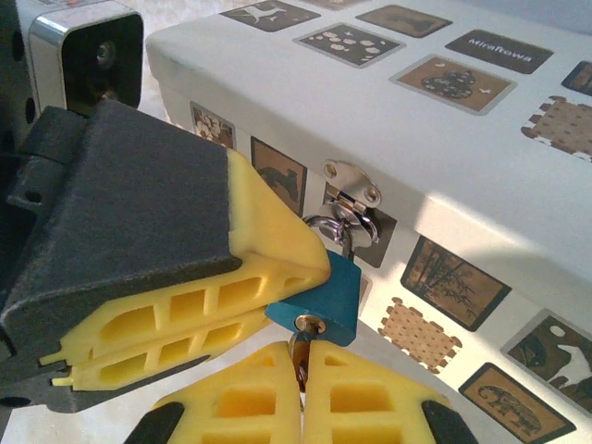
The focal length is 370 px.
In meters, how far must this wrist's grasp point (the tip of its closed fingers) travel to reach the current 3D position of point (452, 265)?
0.052

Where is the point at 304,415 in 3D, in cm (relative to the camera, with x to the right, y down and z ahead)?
(0.1, 3.2, 6.1)

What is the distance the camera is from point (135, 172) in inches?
2.94

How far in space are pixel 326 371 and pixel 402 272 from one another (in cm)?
5.5

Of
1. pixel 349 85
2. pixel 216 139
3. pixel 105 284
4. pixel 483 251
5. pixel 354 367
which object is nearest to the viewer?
pixel 105 284

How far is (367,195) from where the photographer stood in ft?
0.374

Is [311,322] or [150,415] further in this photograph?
[311,322]

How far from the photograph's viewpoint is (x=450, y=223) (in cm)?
9.8

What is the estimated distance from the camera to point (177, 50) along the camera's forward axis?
0.157 meters

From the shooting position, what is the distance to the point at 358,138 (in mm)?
112

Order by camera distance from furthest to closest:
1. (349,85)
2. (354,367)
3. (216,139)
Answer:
1. (216,139)
2. (349,85)
3. (354,367)

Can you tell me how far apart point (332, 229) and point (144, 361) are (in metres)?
0.070

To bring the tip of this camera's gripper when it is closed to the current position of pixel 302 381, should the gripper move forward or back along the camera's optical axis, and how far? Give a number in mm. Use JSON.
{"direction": "back", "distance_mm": 19}

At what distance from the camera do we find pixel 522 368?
11.8 centimetres

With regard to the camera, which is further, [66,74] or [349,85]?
[349,85]

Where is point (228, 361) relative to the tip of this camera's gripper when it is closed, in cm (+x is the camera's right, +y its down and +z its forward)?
(-3.4, 3.1, 8.4)

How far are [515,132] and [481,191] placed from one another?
3.8 cm

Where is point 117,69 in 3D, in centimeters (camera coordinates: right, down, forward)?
(-6.4, -5.6, 12.9)

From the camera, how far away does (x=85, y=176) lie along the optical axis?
69 mm

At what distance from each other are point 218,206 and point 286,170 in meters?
0.068

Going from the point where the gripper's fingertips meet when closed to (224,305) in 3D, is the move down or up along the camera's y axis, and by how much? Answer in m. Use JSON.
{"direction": "up", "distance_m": 0.018}

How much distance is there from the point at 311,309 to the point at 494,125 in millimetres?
93

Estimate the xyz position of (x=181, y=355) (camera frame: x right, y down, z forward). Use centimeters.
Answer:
(-2.8, 3.2, 8.9)

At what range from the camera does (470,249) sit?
0.101 m

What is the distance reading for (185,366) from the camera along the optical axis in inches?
3.74

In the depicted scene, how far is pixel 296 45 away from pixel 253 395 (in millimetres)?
144
